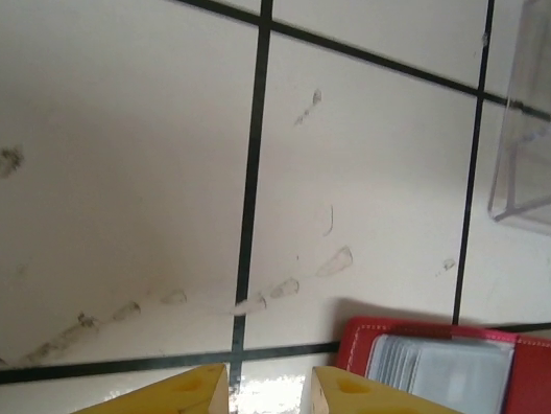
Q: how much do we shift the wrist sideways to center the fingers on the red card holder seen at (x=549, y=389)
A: About 0.135 m to the right.
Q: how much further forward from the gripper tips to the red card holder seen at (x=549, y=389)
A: Roughly 0.074 m.
